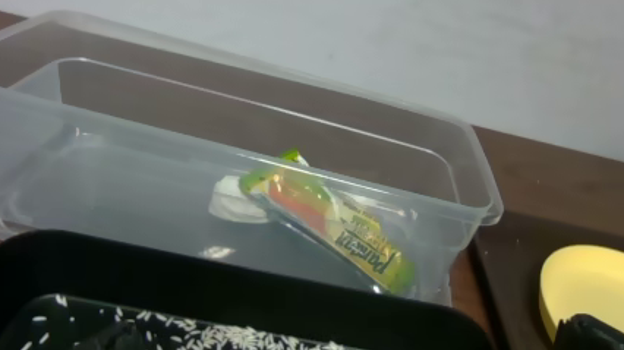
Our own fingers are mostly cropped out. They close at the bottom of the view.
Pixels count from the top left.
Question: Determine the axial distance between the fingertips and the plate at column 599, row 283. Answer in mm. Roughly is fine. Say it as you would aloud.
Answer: two hundred fifty-two millimetres

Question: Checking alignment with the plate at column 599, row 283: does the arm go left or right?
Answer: right

